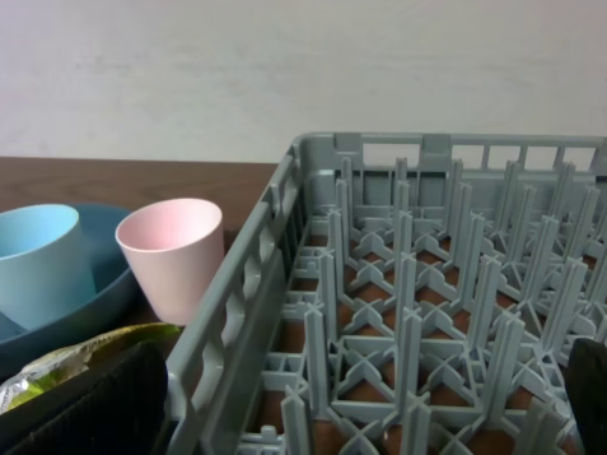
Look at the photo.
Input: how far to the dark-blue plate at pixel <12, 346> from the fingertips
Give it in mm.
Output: 277 mm.
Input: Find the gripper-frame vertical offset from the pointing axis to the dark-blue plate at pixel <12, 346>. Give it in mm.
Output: Down by 107 mm.
